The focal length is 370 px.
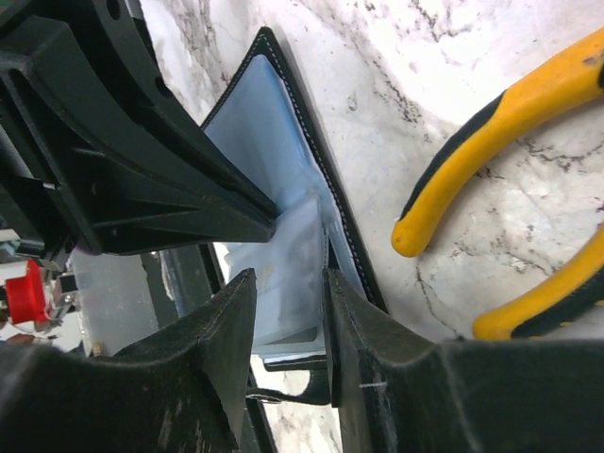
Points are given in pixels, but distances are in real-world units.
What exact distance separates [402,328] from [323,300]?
64mm

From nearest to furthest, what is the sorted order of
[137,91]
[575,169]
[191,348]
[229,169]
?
[191,348] → [575,169] → [137,91] → [229,169]

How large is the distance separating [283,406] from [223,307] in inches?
5.71

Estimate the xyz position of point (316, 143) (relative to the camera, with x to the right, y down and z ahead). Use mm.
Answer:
(5, -38, 164)

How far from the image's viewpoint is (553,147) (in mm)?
101

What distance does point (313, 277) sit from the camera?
0.512ft

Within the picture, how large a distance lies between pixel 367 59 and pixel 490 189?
0.069m

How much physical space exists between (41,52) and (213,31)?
0.484ft

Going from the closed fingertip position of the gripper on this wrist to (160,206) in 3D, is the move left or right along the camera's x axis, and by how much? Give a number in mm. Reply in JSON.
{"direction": "left", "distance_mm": 57}

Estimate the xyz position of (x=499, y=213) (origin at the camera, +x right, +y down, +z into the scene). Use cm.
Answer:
(6.1, -0.5, 11.4)

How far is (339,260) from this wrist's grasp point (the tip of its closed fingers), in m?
0.023

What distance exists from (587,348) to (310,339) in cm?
14.4

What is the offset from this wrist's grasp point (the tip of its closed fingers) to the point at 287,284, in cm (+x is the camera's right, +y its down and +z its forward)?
(-0.2, 0.6, 1.9)

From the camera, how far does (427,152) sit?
0.426 feet

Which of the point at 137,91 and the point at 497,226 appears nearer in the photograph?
the point at 497,226

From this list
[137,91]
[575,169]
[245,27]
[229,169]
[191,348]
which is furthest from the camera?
[245,27]

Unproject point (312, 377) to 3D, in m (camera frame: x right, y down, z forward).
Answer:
(0.004, 0.076, 0.191)

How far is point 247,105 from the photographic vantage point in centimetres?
18.7

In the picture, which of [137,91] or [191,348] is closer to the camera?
[191,348]

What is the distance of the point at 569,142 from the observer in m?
0.099

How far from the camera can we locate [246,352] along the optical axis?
0.126m

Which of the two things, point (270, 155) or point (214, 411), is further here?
point (270, 155)

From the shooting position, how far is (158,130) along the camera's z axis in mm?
153

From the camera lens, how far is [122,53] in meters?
0.131

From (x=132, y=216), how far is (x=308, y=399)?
123 mm

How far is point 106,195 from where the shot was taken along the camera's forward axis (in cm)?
15.6

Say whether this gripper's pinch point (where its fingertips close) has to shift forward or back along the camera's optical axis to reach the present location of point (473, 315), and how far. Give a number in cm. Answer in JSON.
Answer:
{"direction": "back", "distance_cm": 2.4}
